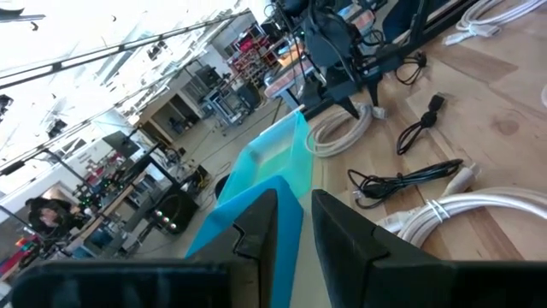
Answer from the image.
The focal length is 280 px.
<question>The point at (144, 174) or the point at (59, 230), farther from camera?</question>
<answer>The point at (144, 174), by depth.</answer>
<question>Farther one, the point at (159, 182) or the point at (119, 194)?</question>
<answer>I'd go with the point at (159, 182).</answer>
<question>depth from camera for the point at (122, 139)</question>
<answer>The camera is 383 cm from the point at (122, 139).</answer>
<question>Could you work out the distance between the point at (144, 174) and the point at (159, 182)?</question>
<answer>It's about 22 cm.</answer>
